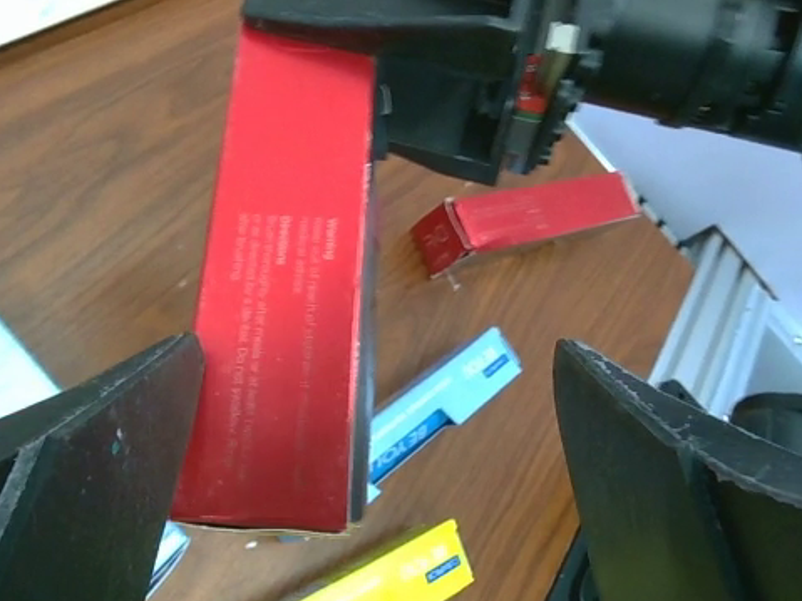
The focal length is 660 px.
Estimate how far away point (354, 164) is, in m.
0.17
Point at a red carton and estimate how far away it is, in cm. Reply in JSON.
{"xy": [275, 462], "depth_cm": 14.4}
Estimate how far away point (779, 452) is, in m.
0.09
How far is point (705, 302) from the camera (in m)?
0.59
